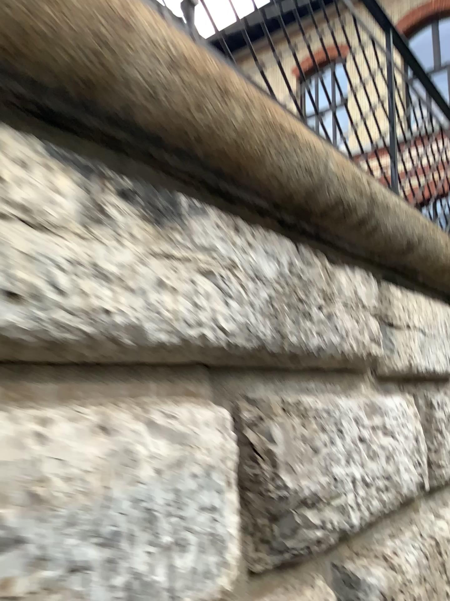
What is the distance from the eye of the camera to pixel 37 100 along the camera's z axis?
798mm

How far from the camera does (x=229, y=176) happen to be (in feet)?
3.70

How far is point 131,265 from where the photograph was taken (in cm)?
83

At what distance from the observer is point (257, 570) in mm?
1069

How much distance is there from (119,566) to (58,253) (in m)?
0.46

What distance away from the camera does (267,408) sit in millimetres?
1169

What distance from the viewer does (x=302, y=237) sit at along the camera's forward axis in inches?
57.1

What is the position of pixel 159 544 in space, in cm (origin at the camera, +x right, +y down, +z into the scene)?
(-10, 39, 78)

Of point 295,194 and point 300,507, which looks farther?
point 295,194

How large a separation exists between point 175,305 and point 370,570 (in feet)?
3.11

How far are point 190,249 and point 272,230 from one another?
454 millimetres

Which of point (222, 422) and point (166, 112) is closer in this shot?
point (166, 112)

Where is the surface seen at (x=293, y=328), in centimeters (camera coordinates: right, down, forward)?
(17, 8, 122)

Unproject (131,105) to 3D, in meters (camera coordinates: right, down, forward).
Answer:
(-0.15, -0.31, 0.83)

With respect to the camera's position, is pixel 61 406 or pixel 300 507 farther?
pixel 300 507

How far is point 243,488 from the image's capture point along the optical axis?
104cm

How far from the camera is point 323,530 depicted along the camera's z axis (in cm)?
116

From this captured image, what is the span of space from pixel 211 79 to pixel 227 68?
3.9 inches

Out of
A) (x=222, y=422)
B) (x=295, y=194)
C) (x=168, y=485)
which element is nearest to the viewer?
(x=168, y=485)

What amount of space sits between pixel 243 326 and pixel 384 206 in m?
0.73

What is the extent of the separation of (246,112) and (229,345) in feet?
1.53

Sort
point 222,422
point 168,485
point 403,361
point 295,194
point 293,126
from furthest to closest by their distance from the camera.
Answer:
point 403,361 > point 295,194 > point 293,126 > point 222,422 > point 168,485

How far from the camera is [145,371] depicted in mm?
941
